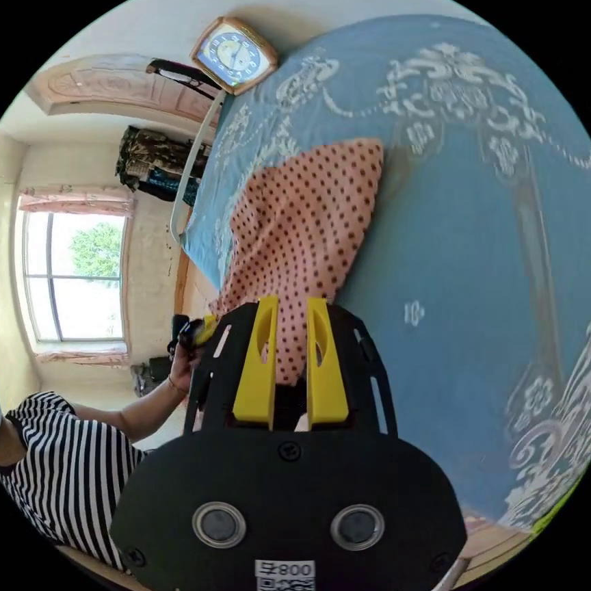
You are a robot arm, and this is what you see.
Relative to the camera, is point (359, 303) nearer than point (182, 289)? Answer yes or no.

Yes

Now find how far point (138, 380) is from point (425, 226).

4304 millimeters

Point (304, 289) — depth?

270 millimeters

